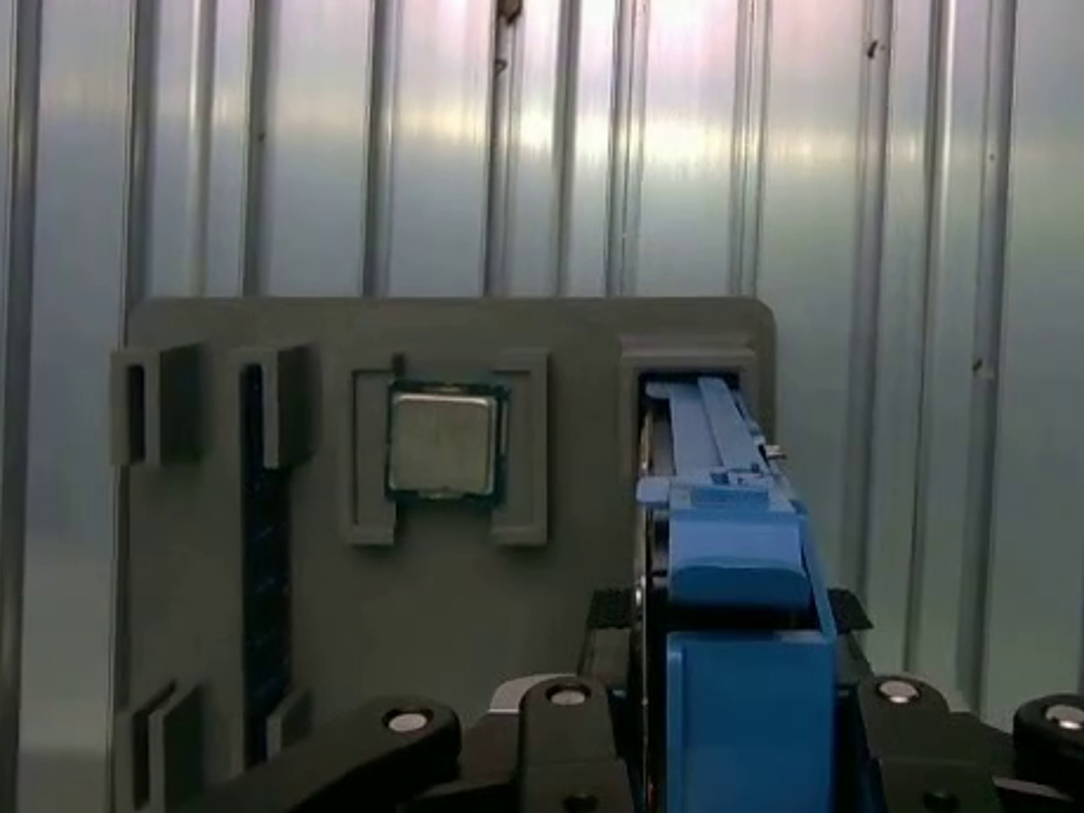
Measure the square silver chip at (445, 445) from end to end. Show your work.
Actual size: about 3.4 cm
Edge pixels: (388, 443), (499, 447)
Apparent size = sqrt((499 - 388)^2 + (447 - 443)^2) = 111 px
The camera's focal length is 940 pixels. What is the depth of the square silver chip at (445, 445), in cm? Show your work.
Distance from the camera = focal length * actual size / apparent size = 940 * 3.4 / 111 = 28.8 cm
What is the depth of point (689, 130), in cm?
30.2
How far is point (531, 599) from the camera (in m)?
0.296
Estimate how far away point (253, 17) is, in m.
0.305
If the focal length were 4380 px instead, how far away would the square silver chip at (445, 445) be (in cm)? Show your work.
Distance from the camera = focal length * actual size / apparent size = 4380 * 3.4 / 111 = 134.2 cm
